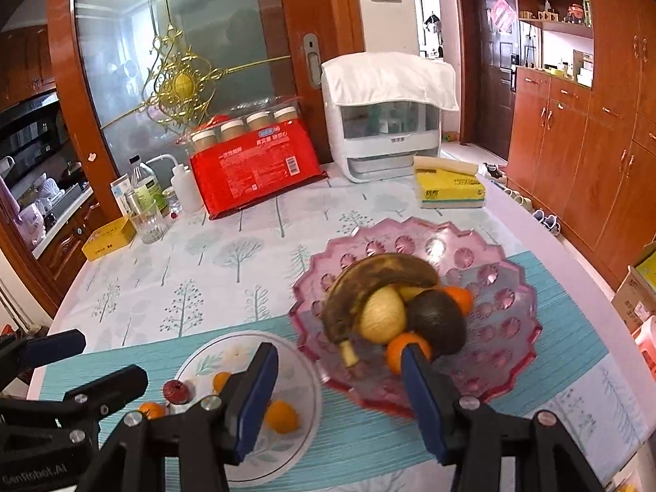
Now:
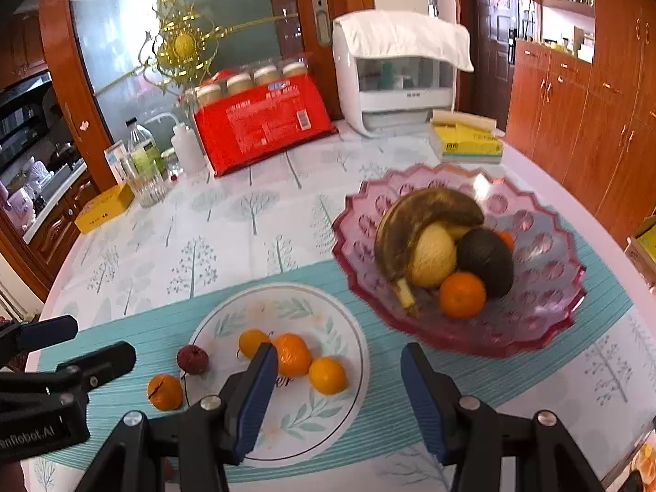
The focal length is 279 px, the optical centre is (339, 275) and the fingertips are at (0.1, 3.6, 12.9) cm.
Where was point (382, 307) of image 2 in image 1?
[327, 365]
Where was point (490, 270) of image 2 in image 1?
[437, 331]
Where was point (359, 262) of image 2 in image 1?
[315, 321]
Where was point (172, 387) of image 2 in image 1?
[158, 413]
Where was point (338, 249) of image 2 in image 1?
[294, 309]
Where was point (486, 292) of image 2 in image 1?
[435, 351]
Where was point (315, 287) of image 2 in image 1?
[283, 337]
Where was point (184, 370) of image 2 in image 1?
[169, 400]
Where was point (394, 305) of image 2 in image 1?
[338, 363]
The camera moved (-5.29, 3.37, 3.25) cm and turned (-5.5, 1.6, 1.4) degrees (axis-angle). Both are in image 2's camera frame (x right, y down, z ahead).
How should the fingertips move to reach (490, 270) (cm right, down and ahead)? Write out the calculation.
Match in image 1: (437, 331)
Lens distortion: too large to triangulate
Estimated depth ≈ 23.8 cm
Right of the camera ≈ 14.4 cm
Down from the camera ≈ -0.5 cm
From the fingertips = (right, down, depth) - fingertips = (14.4, -0.5, 23.8) - (0.1, 3.6, 12.9) = (14.3, -4.1, 10.9) cm
Would closing now pinch that exact spot? no
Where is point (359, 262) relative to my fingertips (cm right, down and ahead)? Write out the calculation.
Match in image 1: (315, 321)
Lens distortion: small
With the camera's turn undone = (315, 321) rotated by (5.5, -1.6, -1.4) degrees = (308, 295)
Parallax in x = 308 - 359 = -51 px
Pixels from centre = 308 - 339 = -31 px
Depth = (focal length * move right - pixels from centre * move ahead) / parallax = (279 * (-5.29) - (-31) * 3.25) / (-51) = (-1475.91 - (-100.75)) / (-51) = -1375.16 / (-51) = 27.0 cm
Right of the camera = (x - centre x) * depth / focal length = (359 - 339) * 27.0 / 279 = 1.9 cm
Down from the camera = (y - centre y) * depth / focal length = (262 - 275) * 27.0 / 279 = -1.3 cm
From the fingertips = (right, down, depth) - fingertips = (1.9, -1.3, 27.0) - (0.1, 3.6, 12.9) = (1.8, -4.9, 14.1) cm
Would closing now pinch that exact spot? no
